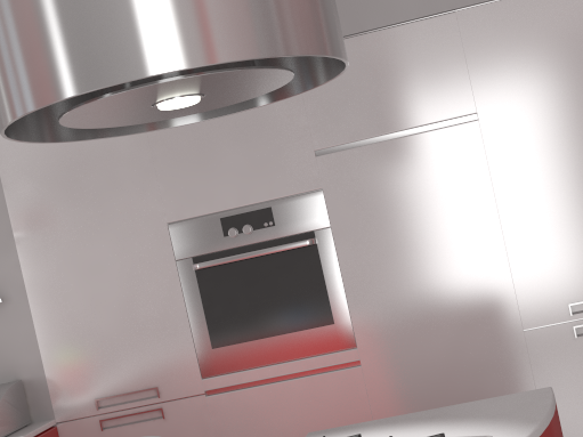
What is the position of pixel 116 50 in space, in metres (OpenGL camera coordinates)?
(-0.27, 0.26, -1.57)

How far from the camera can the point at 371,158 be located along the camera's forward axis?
367cm

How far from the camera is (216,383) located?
12.4ft

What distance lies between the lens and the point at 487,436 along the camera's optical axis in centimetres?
202

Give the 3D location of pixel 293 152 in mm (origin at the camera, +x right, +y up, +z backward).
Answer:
(9, 241, -3715)

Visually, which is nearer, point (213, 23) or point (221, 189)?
point (213, 23)

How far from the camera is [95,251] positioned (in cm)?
384

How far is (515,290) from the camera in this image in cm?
359

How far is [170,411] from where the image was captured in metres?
3.80

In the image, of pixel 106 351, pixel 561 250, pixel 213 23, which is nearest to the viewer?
pixel 213 23

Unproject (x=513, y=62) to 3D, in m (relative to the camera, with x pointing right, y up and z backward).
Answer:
(0.79, 0.55, -3.58)

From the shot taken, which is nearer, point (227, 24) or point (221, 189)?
point (227, 24)

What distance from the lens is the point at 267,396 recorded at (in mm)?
3744

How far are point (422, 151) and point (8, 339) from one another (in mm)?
1731

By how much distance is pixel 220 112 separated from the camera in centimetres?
220

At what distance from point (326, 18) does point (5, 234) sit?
2.47 metres

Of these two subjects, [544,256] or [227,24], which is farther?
[544,256]

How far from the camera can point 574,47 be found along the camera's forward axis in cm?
355

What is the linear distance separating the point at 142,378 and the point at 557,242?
1.62 meters

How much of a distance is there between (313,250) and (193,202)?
0.48m

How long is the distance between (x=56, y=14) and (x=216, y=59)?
0.26 metres

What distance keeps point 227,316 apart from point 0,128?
208 cm

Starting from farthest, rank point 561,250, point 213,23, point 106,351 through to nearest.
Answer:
point 106,351 > point 561,250 > point 213,23
